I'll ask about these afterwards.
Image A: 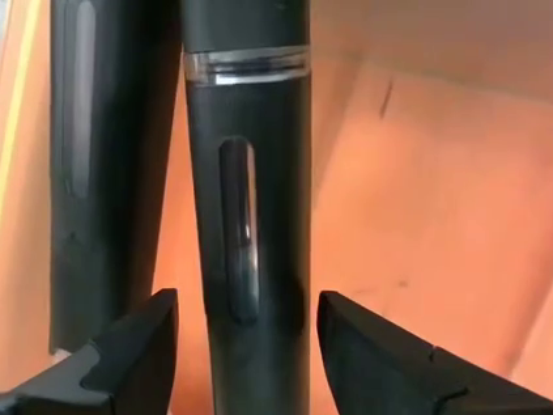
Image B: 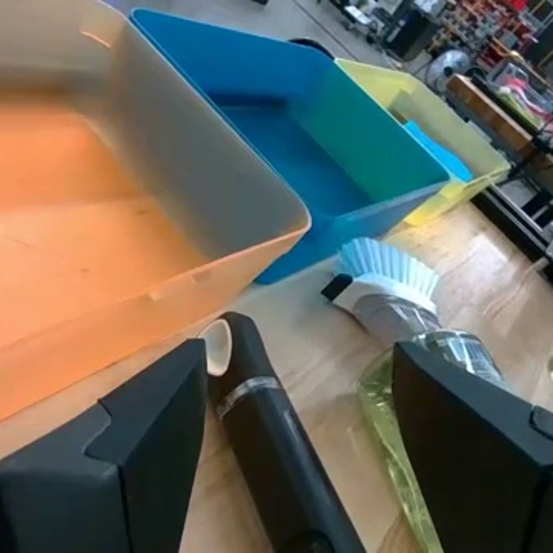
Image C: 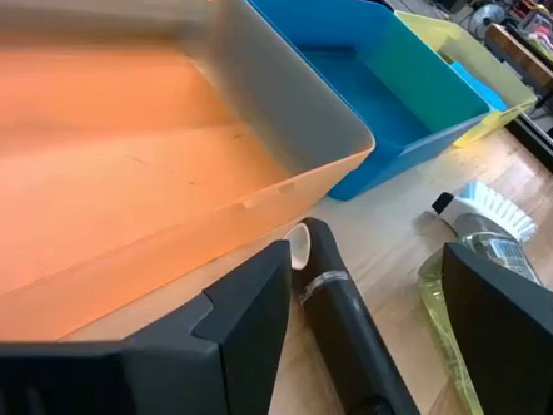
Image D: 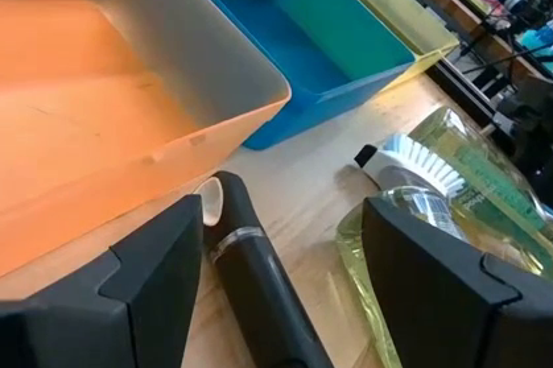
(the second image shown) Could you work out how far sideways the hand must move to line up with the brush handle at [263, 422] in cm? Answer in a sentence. The sideways correction needed to align the end effector with the brush handle at [263, 422] is 1.0cm to the left.
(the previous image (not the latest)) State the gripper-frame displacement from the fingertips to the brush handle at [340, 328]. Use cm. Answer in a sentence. Getting the fingertips onto the brush handle at [340, 328] requires moving 0.8cm to the left, 7.6cm down and 6.9cm forward.
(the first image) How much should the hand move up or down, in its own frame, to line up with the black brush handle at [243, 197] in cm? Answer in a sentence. The up/down offset of the black brush handle at [243, 197] from the tool axis, in the end effector's frame, is 3.3cm up.
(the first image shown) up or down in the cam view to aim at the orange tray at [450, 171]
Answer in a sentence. For the jaws to point directly at the orange tray at [450, 171], the camera frame direction is up.
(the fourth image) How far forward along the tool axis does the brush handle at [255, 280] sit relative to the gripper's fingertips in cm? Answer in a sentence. Along where the gripper points, the separation between its tips and the brush handle at [255, 280] is 7.2cm.
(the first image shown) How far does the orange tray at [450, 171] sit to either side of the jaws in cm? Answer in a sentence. To line the gripper up with the orange tray at [450, 171], it needs to move 7.1cm to the right.
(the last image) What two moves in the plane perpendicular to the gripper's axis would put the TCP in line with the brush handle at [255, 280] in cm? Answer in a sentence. The sideways and vertical offset from the gripper's axis to the brush handle at [255, 280] is 0.8cm to the left and 7.4cm down.
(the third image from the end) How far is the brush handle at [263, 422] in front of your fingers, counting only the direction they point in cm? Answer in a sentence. Projected onto the approach axis, the distance from the fingertips to the brush handle at [263, 422] comes to 7.7cm.
